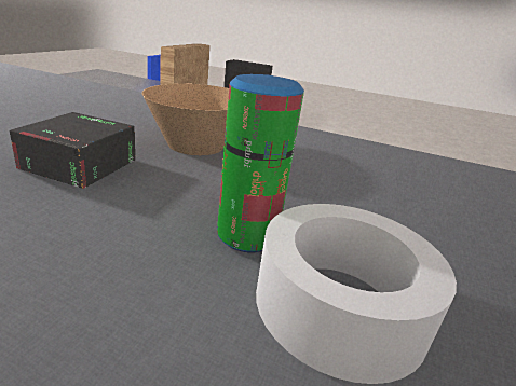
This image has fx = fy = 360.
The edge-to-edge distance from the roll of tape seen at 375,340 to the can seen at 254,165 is 12 mm.
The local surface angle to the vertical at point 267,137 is 0°.
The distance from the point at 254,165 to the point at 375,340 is 129 mm.
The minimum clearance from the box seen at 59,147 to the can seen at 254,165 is 149 mm.
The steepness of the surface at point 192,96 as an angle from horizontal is 64°.
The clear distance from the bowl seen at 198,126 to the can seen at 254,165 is 124 mm.
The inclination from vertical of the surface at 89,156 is 0°.
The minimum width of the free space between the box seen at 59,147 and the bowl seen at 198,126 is 34 mm.
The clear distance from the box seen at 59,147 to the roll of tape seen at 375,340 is 205 mm.
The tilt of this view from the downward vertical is 63°.
